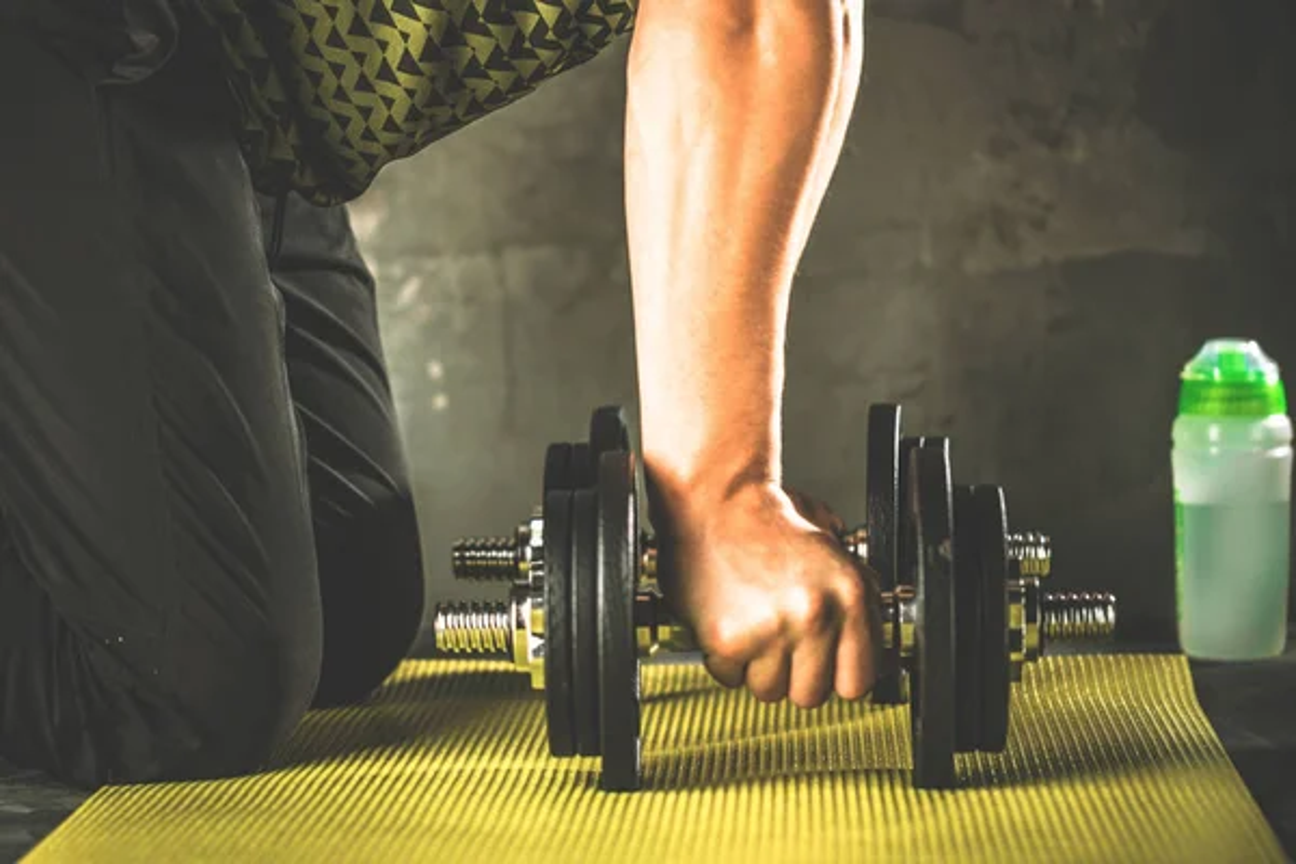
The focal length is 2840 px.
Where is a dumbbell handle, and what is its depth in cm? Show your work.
Location: (679, 638)
Opposite edges: (433, 625), (1113, 618)
Size in pixels = √((1113 − 433)² + (625 − 618)²) = 680 px
Actual size ≈ 37.6 cm
Depth = focal length × actual size / size in pixels = 2840 × 37.6 / 680 = 157.0 cm
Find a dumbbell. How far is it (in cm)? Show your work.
Location: (629, 618)
Opposite edges: (441, 612), (1109, 605)
Size in pixels = √((1109 − 441)² + (612 − 605)²) = 668 px
Actual size ≈ 34.9 cm
Depth = focal length × actual size / size in pixels = 2840 × 34.9 / 668 = 148.4 cm
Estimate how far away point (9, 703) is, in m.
1.598
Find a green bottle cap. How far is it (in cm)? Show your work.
Location: (1232, 381)
Opposite edges: (1180, 379), (1281, 383)
Size in pixels = √((1281 − 1180)² + (383 − 379)²) = 101 px
Actual size ≈ 6.9 cm
Depth = focal length × actual size / size in pixels = 2840 × 6.9 / 101 = 194.0 cm
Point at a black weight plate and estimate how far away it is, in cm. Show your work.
Location: (616, 621)
Opposite edges: (616, 452), (621, 789)
Size in pixels = √((621 − 616)² + (789 − 452)²) = 337 px
Actual size ≈ 17.5 cm
Depth = focal length × actual size / size in pixels = 2840 × 17.5 / 337 = 147.5 cm
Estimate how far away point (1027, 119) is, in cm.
205.3
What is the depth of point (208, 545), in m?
1.546
